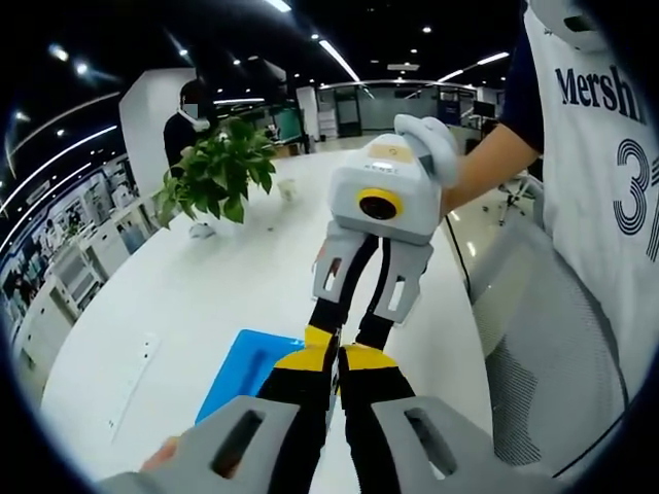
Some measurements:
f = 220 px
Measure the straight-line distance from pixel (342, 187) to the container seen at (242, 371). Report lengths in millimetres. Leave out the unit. 285
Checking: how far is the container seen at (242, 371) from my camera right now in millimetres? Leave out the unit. 256
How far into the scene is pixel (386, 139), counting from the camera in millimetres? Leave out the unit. 124
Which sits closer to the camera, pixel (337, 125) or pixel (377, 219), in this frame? pixel (377, 219)
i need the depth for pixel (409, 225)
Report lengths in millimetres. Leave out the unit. 134
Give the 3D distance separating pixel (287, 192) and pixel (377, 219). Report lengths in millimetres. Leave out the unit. 661
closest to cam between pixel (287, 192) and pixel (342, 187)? pixel (342, 187)
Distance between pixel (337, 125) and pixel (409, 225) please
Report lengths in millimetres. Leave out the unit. 6593
